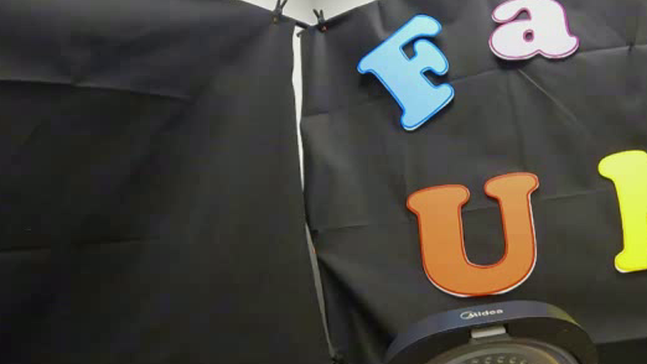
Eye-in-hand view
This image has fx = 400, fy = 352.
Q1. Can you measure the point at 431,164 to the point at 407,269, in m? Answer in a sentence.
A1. Measured in 3D, the distance from the point at 431,164 to the point at 407,269 is 0.294 meters.

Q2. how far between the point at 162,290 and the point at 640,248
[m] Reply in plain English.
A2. Straight-line distance, the point at 162,290 to the point at 640,248: 0.963 meters.

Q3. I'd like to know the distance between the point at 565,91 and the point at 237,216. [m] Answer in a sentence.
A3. The point at 565,91 and the point at 237,216 sit about 0.820 meters from each other.

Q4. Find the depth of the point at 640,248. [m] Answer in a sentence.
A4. The photo places the point at 640,248 at a depth of 0.574 meters.

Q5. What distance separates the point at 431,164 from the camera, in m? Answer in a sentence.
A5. From the viewpoint of this photo, the point at 431,164 is 0.925 meters away.

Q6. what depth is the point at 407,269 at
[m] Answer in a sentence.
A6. From the lens, the point at 407,269 is about 0.897 meters away.

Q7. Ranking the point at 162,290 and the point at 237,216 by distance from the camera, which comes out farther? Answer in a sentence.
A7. Between the point at 162,290 and the point at 237,216, the more distant from the lens is the point at 237,216.

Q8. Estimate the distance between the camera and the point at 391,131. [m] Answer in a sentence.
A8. Seen from the camera, the point at 391,131 lies at a depth of 1.000 meters.

